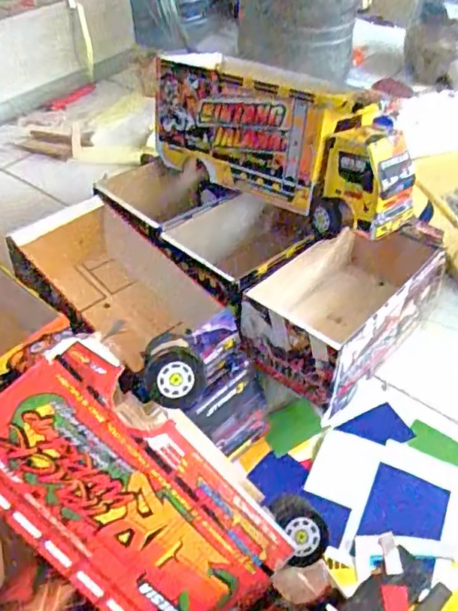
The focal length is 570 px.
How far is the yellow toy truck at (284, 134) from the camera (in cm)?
70.0
